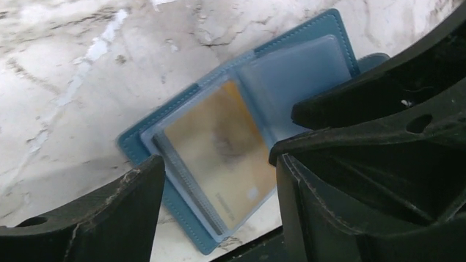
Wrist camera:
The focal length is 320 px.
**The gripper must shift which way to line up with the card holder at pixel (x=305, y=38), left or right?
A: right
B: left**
A: right

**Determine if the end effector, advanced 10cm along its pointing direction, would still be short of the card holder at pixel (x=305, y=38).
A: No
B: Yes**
A: No

